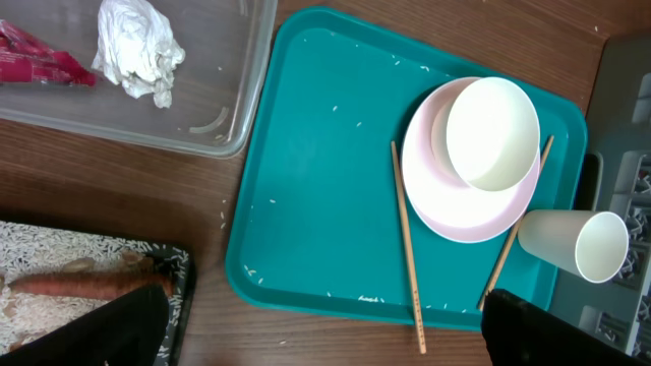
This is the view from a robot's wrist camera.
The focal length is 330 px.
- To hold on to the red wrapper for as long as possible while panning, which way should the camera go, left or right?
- left
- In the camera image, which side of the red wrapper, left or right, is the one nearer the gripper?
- right
